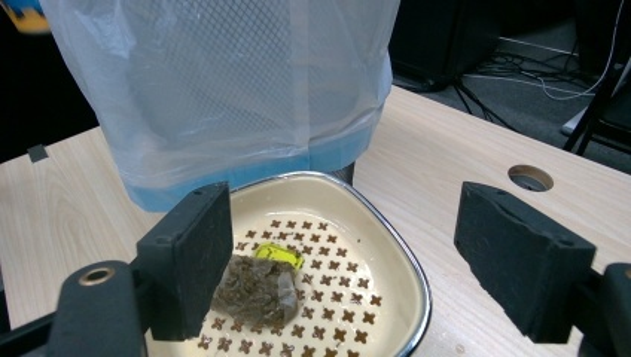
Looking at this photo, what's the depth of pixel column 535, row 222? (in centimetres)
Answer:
7.1
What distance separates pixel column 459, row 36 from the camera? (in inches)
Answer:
63.5
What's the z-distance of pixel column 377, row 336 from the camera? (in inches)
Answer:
6.6
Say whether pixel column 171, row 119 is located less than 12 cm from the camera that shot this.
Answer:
No
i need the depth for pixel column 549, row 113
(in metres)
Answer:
1.614
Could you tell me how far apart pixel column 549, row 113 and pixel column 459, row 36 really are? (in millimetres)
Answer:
602
